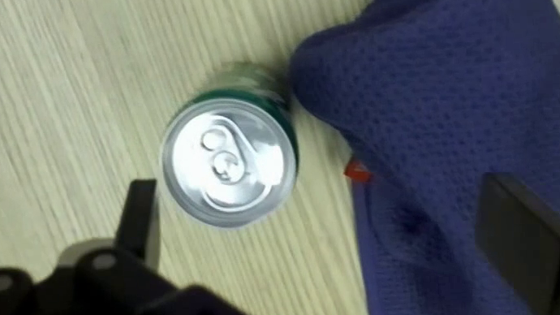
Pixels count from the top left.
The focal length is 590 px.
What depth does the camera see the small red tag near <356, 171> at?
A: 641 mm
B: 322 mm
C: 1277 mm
B
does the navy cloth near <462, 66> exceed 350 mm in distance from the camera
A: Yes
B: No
B
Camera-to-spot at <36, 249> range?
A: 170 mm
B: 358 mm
B
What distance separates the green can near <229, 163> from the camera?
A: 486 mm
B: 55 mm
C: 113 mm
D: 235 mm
D
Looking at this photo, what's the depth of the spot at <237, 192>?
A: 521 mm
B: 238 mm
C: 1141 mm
B
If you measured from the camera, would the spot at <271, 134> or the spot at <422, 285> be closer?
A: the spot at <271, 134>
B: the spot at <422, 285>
A
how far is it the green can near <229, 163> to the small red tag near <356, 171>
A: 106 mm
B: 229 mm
A
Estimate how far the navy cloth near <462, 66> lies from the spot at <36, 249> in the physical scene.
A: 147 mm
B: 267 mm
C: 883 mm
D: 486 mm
B
